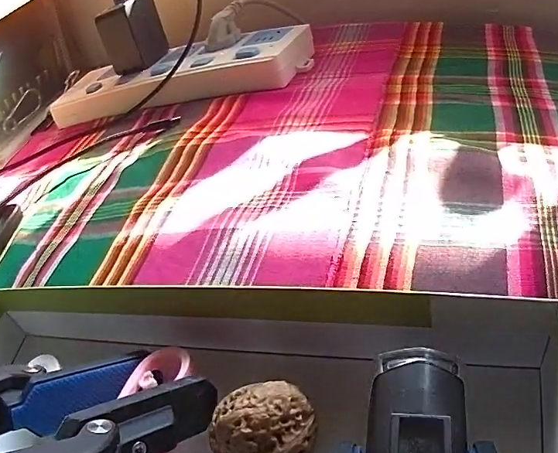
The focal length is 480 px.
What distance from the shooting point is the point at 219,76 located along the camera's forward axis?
0.350 meters

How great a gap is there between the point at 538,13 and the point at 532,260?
0.323m

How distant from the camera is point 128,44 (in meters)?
0.385

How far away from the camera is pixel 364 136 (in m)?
0.261

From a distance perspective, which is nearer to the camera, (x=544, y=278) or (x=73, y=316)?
(x=544, y=278)

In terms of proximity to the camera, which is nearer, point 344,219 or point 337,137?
point 344,219

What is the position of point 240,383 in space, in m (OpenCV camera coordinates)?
(-0.015, 0.053, 0.160)

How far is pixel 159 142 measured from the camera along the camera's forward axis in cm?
32.6

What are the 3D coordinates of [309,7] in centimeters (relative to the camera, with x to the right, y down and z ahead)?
(1.7, -22.6, 45.5)

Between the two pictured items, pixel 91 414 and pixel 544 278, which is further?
pixel 544 278

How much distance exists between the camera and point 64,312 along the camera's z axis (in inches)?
7.51

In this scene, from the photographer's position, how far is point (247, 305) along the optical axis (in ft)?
0.492

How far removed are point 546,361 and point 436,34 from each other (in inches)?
12.89

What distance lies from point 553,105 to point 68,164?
1.161ft

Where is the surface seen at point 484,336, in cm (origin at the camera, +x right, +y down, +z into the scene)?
(6.0, 3.2, 12.8)

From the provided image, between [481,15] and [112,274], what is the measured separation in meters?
0.381

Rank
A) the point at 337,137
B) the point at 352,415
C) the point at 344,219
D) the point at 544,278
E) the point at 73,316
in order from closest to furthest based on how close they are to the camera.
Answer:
the point at 352,415
the point at 544,278
the point at 73,316
the point at 344,219
the point at 337,137

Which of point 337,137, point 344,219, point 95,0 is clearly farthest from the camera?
point 95,0

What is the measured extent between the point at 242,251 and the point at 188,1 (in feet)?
1.308

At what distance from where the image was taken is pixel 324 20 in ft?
1.502

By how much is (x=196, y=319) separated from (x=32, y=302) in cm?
8.9

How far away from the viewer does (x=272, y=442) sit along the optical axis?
118mm

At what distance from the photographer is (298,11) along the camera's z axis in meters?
0.461
